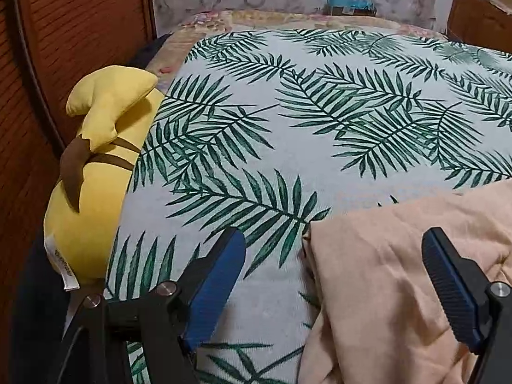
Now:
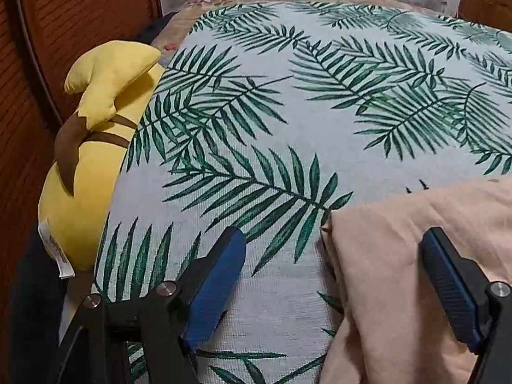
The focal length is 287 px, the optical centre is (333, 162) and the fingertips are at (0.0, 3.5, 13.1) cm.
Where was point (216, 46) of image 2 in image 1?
[210, 76]
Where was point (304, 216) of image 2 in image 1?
[287, 229]
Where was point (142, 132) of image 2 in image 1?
[145, 156]
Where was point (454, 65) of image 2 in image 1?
[431, 87]
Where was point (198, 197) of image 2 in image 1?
[197, 214]
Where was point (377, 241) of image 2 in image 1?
[352, 248]
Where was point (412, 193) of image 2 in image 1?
[383, 207]
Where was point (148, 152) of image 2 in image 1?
[152, 174]
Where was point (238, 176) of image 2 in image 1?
[231, 195]
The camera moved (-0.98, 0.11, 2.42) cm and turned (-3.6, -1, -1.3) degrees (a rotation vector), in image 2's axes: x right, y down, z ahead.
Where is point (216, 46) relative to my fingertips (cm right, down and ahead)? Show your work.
Match in image 1: (210, 76)
Lens distortion: too large to triangulate
Depth ≈ 24.9 cm
Right of the camera ≈ -11.5 cm
Down from the camera ≈ -11.4 cm
From the fingertips = (right, down, depth) - fingertips = (-11.5, -11.4, 24.9) - (0.0, 3.5, 13.1) = (-11.5, -14.9, 11.8) cm
Would closing now pinch that exact spot? no
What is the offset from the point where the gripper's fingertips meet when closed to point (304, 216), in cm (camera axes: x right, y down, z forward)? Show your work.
Match in image 1: (287, 229)
Lens distortion: too large to triangulate
Depth ≈ 14.1 cm
Right of the camera = (x - centre x) · depth / focal length = (304 - 333) · 14.1 / 287 = -1.4 cm
Down from the camera = (y - centre y) · depth / focal length = (216 - 162) · 14.1 / 287 = 2.7 cm
From the fingertips = (right, down, depth) - fingertips = (-1.4, 2.7, 14.1) - (0.0, 3.5, 13.1) = (-1.4, -0.8, 1.0) cm
Would closing now pinch that exact spot? maybe
